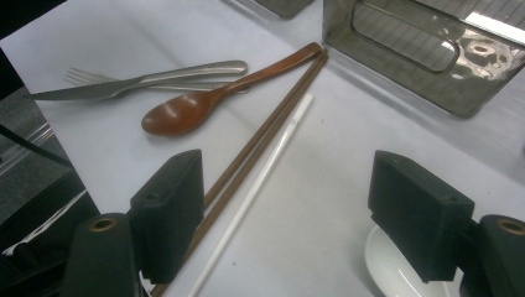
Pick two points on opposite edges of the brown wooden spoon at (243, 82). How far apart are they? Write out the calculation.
Real size ~ 18.0 cm
Edges: (147, 131), (319, 45)
Apparent size = sqrt((319 - 147)**2 + (131 - 45)**2) = 192 px
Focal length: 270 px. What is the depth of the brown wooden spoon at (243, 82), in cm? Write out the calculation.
Depth = focal length * real size / apparent size = 270 * 18.0 / 192 = 25.3 cm
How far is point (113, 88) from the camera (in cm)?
27.4
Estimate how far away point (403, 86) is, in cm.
23.1
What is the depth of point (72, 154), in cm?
26.2
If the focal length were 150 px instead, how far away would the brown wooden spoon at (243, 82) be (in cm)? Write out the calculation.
Depth = focal length * real size / apparent size = 150 * 18.0 / 192 = 14.1 cm
